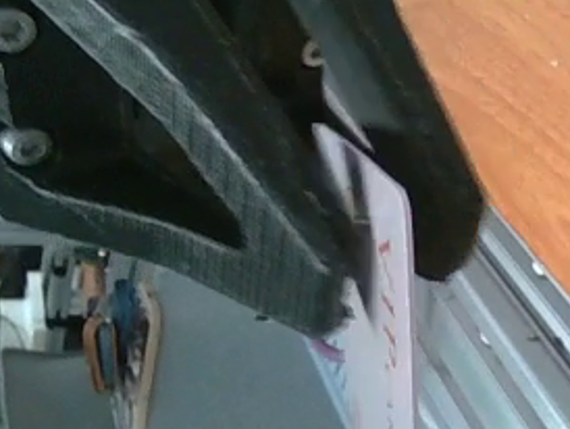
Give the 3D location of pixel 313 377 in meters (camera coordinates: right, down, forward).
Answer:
(0.017, 0.098, 0.493)

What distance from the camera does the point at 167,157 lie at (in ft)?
0.458

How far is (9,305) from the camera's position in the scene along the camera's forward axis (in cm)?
148.9

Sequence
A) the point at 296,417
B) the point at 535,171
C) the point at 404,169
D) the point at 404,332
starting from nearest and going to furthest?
the point at 404,332 → the point at 404,169 → the point at 535,171 → the point at 296,417

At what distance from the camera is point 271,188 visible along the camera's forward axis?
0.324 ft

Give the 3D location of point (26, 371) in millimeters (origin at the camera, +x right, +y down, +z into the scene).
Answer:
(-312, 193, 1043)

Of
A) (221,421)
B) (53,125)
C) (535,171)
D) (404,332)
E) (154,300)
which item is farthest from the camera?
(154,300)

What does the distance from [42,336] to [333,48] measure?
53.87 inches

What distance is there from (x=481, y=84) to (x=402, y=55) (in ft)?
0.817

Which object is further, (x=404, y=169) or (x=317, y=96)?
(x=317, y=96)

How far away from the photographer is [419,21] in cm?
40.4

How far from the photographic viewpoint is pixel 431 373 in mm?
377

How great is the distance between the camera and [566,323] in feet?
1.007

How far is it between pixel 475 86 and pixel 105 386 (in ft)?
2.186

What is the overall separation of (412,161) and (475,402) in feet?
0.834

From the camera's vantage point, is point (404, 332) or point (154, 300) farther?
point (154, 300)

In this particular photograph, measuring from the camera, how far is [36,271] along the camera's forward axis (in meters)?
1.564

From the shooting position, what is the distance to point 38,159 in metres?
0.139

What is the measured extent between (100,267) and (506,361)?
2.625 feet

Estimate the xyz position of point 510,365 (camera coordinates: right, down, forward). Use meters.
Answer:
(0.092, 0.062, 0.324)

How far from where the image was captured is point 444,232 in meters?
0.114

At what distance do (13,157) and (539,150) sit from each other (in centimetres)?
22.7

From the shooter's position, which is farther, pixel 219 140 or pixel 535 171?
pixel 535 171
